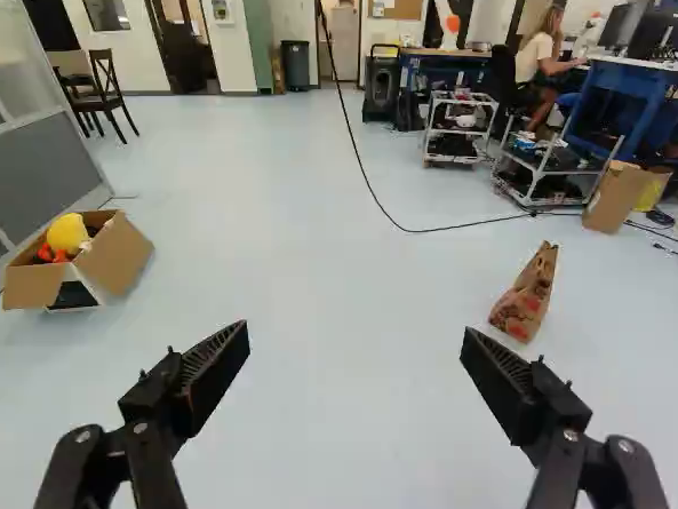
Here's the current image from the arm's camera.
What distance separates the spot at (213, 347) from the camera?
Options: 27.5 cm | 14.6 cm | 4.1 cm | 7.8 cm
14.6 cm
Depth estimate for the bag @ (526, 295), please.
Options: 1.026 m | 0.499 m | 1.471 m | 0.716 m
1.026 m
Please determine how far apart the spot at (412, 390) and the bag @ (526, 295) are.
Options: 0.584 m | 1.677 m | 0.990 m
0.584 m
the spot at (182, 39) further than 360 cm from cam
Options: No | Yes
Yes
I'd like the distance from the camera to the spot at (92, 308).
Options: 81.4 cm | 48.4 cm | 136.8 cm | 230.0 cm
136.8 cm
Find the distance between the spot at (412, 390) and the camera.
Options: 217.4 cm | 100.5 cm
100.5 cm
